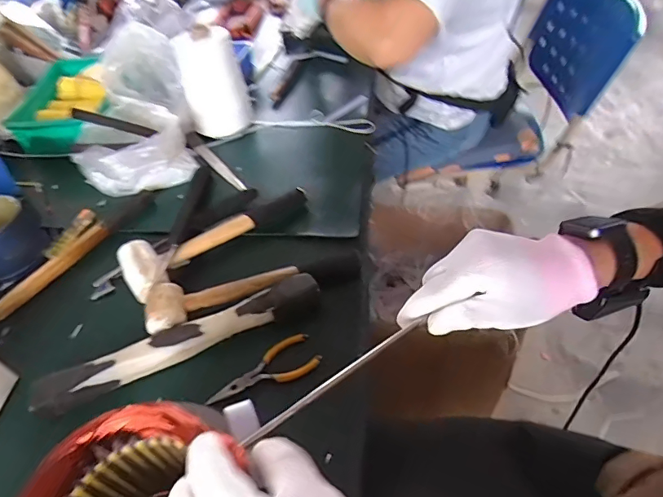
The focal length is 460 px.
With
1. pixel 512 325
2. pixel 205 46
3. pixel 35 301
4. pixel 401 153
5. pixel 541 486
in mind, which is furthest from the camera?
pixel 401 153

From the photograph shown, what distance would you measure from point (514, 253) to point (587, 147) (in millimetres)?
1940

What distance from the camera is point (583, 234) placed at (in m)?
0.379

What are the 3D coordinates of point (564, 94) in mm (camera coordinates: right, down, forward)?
(674, -446, 1362)

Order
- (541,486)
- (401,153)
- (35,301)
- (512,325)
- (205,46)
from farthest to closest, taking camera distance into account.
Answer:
1. (401,153)
2. (205,46)
3. (35,301)
4. (541,486)
5. (512,325)

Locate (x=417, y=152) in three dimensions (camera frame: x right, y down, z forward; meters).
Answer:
(0.215, -0.243, 1.174)

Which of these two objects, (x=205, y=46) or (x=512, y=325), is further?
(x=205, y=46)

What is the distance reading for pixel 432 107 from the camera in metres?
1.101

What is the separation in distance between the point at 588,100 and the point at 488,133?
1.321 feet

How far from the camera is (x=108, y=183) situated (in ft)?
2.304

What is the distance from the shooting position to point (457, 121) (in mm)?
1123

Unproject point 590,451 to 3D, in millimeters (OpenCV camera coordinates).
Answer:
(300, 237, 548)

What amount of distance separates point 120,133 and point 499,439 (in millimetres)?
702

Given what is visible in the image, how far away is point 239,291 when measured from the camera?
53.4cm

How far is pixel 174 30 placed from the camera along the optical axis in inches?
37.58

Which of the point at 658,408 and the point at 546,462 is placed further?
the point at 658,408

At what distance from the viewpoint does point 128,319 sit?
544 mm

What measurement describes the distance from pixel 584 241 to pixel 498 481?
0.301 m

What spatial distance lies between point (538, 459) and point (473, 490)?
0.267 feet

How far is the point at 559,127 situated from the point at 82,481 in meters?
2.404

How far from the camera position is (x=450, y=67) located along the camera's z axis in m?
1.056

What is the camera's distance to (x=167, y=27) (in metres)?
0.952

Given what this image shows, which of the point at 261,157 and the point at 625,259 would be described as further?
the point at 261,157
